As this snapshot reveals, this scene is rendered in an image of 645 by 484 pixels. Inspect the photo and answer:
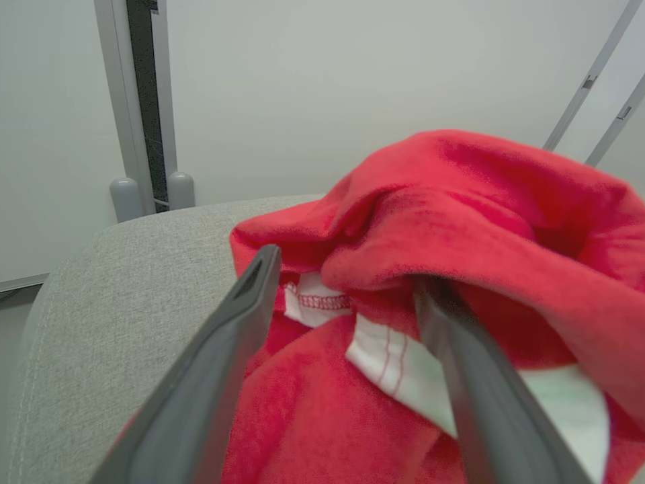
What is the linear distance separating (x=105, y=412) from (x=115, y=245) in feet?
0.493

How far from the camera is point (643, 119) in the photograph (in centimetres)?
72.5

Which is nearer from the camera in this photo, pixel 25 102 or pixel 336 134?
pixel 25 102

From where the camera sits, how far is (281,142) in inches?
23.63

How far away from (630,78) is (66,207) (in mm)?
1221

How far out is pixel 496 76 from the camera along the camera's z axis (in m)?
0.690

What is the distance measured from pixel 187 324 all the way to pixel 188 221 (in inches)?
5.00

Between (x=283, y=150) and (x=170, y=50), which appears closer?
(x=170, y=50)

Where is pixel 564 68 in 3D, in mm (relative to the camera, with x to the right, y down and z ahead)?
(611, -439, 761)

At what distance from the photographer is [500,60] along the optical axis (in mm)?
663

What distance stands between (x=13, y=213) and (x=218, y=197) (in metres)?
0.288

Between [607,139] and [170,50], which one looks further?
[607,139]

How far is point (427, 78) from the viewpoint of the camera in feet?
2.053

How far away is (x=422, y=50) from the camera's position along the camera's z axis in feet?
1.903

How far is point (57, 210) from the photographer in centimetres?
50.4

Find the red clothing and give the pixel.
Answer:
[457, 222]

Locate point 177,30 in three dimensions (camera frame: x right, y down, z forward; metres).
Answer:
(-0.188, -0.273, 0.426)

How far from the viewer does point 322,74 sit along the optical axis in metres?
0.542

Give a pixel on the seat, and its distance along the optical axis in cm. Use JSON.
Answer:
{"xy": [74, 303], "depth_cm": 23.6}
